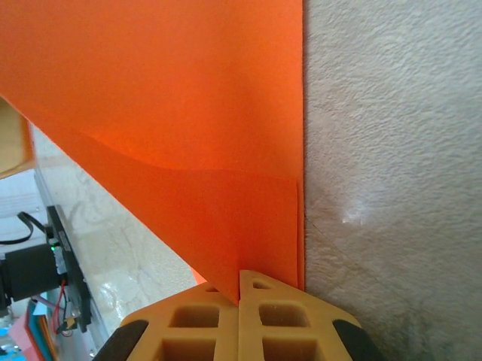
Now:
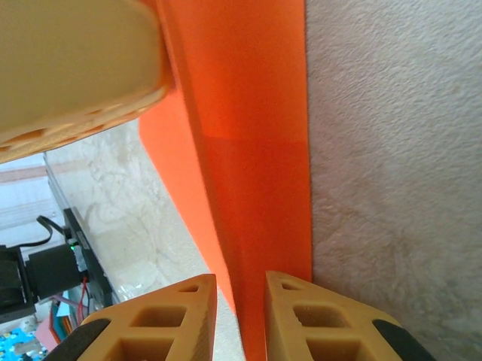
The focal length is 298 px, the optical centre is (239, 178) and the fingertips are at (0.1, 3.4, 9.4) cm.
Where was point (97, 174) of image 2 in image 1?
[82, 177]
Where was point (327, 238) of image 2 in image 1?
[328, 291]
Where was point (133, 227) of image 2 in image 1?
[116, 237]
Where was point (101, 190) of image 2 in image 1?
[86, 193]
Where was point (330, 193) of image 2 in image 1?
[336, 243]
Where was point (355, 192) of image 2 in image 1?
[366, 247]
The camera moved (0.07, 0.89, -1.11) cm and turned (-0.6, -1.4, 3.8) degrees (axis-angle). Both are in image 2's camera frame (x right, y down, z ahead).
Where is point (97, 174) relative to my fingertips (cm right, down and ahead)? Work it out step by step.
Match in image 1: (82, 177)
Lens distortion: small
Without the rotation = (82, 177) rotated by (0.6, 1.4, -3.8) degrees = (91, 184)
Disparity in y = 184 − 174 = 10 px
Pixels from centre = 184 − 178 = 6 px
Depth = (focal length × move down − pixels from centre × move ahead) ÷ disparity = (298 × 0.89 − 6 × (-1.11)) ÷ 10 = (265.22 − (-6.66)) ÷ 10 = 271.88 ÷ 10 = 27.2 cm
Right of the camera = (x − centre x) × depth ÷ focal length = (97 − 239) × 27.2 ÷ 298 = -13.0 cm
Down from the camera = (y − centre y) × depth ÷ focal length = (174 − 178) × 27.2 ÷ 298 = -0.4 cm
From the fingertips = (right, down, depth) − fingertips = (-13.0, -0.4, 27.2) − (0.1, 3.4, 9.4) = (-13.1, -3.8, 17.8) cm
Between the fingers? no
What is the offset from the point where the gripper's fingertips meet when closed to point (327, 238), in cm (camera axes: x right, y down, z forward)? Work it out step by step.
Match in image 1: (328, 291)
Lens distortion: small
Without the rotation = (328, 291) rotated by (0.6, 1.4, -3.8) degrees = (343, 282)
Disparity in y = 282 − 238 = 44 px
Pixels from centre = 282 − 178 = 104 px
Depth = (focal length × move down − pixels from centre × move ahead) ÷ disparity = (298 × 0.89 − 104 × (-1.11)) ÷ 44 = (265.22 − (-115.44)) ÷ 44 = 380.66 ÷ 44 = 8.7 cm
Right of the camera = (x − centre x) × depth ÷ focal length = (327 − 239) × 8.7 ÷ 298 = 2.6 cm
Down from the camera = (y − centre y) × depth ÷ focal length = (238 − 178) × 8.7 ÷ 298 = 1.8 cm
From the fingertips = (right, down, depth) − fingertips = (2.6, 1.8, 8.7) − (0.1, 3.4, 9.4) = (2.5, -1.6, -0.7) cm
Between the fingers? maybe
